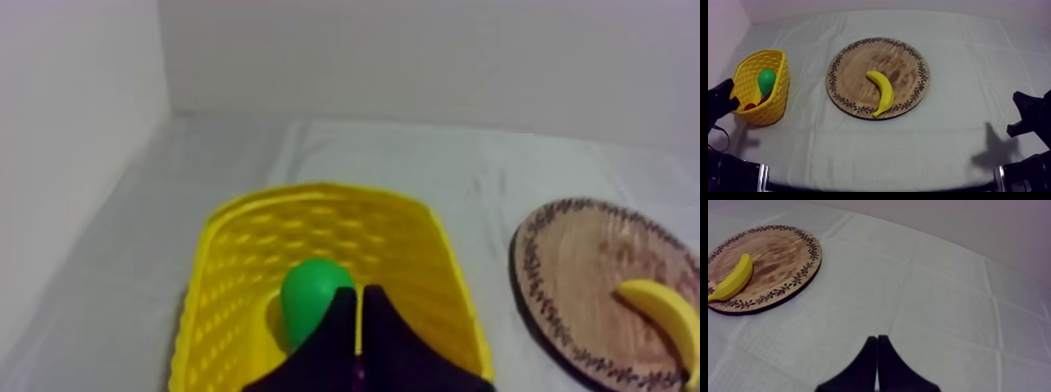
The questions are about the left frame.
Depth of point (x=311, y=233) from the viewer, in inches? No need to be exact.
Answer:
About 14 inches.
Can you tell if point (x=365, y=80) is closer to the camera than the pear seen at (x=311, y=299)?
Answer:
No.
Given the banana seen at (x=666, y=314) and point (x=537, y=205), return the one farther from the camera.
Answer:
Point (x=537, y=205).
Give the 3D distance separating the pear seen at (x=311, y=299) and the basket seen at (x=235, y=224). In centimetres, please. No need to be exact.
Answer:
About 9 centimetres.
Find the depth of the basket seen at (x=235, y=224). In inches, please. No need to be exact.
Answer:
About 12 inches.
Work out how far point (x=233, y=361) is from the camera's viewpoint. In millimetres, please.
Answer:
About 281 millimetres.
